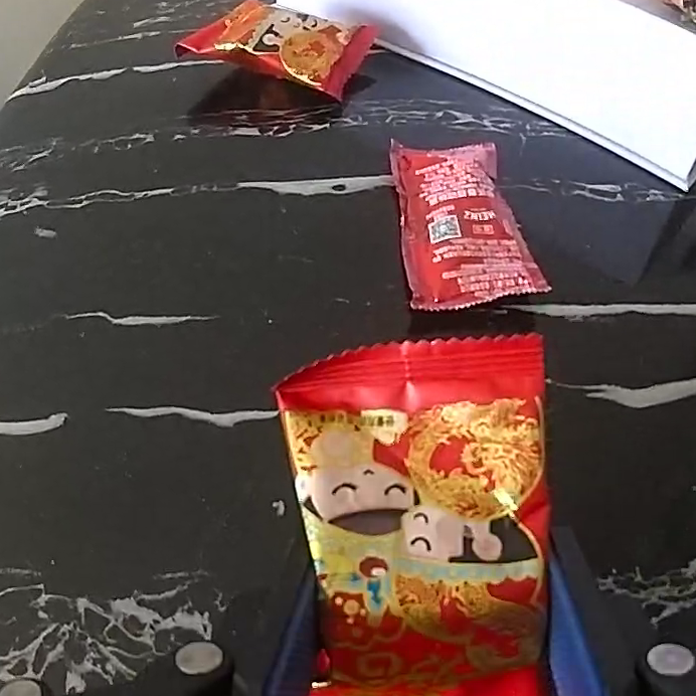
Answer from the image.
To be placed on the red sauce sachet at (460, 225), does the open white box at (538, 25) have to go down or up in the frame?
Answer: down
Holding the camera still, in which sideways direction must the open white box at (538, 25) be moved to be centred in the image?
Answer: left
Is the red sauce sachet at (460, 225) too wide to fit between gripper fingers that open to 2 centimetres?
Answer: yes
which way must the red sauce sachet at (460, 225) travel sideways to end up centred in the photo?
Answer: left
